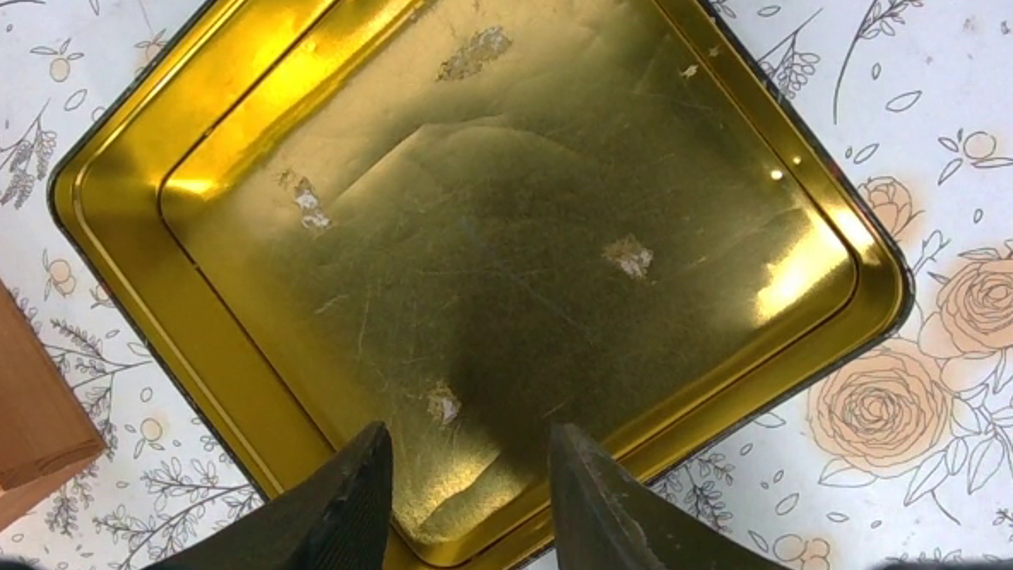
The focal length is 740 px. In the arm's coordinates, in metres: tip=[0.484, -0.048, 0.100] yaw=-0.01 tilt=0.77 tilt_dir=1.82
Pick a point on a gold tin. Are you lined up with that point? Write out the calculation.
Gold tin: pixel (456, 207)
Going straight down, the gripper lands at: (543, 369)
Offset right in the picture ≈ -0.028 m
Offset up in the picture ≈ 0.051 m
Picture right, in the arm's axes = (cos(yaw), sin(yaw)) = (cos(-0.01), sin(-0.01)) = (1.000, -0.010)
Picture up, in the arm's axes = (-sin(yaw), cos(yaw)) = (0.010, 1.000)
Move = offset right × picture right + offset up × picture up = -0.028 × (1.000, -0.010) + 0.051 × (0.010, 1.000) = (-0.027, 0.051) m
Target = tip + move = (0.484, -0.048) + (-0.027, 0.051) = (0.457, 0.003) m
Length of the move = √((-0.027)² + 0.051²) = 0.058 m
Lined up (within 0.02 m)? 0.058 ≥ 0.02, so no
